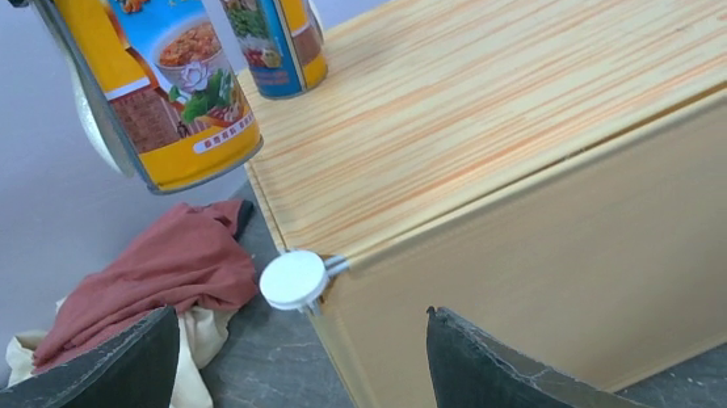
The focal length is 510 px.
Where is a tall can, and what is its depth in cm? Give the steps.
Pixel: (127, 4)
Opposite edges: (93, 77), (211, 26)
Span in pixels = √((211 − 93)² + (77 − 26)²) = 129 px
Actual span ≈ 5.4 cm
Depth = focal length × actual span / span in pixels = 510 × 5.4 / 129 = 21.3 cm
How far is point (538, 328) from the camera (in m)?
0.363
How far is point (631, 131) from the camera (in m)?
0.276
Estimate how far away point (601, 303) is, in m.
0.366
